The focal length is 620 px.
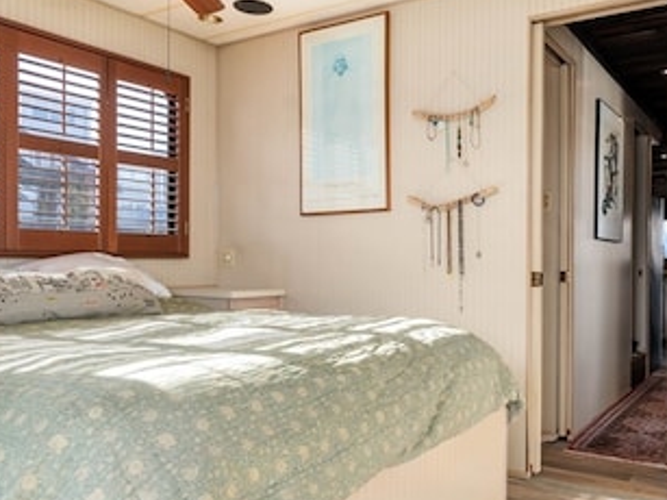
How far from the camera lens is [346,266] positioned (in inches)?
149

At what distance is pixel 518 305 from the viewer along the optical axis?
309 cm

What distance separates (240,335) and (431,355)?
657 millimetres

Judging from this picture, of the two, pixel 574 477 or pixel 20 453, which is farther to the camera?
pixel 574 477

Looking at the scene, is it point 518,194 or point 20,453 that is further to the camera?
point 518,194

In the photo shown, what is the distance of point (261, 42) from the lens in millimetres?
4247

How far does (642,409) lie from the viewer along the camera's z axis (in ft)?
14.5

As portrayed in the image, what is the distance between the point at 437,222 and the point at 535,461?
1.38 metres

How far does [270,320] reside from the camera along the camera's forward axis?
2611 millimetres

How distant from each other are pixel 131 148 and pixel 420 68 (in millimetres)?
1820

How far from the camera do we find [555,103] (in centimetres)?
379

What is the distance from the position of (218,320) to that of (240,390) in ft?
4.19

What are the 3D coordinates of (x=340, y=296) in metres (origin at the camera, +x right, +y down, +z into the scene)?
(0.06, 0.29, 3.81)

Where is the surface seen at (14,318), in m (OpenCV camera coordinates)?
(-1.20, 0.27, 2.58)

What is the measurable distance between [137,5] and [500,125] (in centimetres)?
228

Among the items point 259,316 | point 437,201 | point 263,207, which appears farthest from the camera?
point 263,207

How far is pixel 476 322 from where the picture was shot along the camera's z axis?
3237 millimetres

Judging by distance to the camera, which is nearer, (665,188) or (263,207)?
(263,207)

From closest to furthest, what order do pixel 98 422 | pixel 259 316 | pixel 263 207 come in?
pixel 98 422, pixel 259 316, pixel 263 207

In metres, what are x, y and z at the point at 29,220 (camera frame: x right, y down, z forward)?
(-1.56, -0.15, 3.52)

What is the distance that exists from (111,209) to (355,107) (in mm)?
1548

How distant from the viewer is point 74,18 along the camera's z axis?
12.4 ft

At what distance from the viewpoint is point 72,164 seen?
3.71 meters
